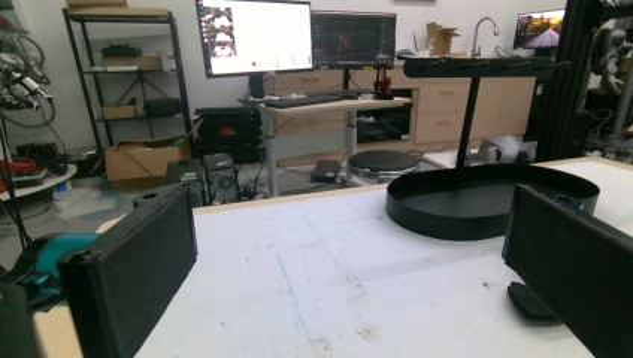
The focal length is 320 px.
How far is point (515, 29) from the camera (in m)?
3.468
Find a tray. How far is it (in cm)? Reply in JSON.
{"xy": [493, 200], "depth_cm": 46.1}
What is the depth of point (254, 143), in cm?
278.3
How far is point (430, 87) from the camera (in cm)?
290.7
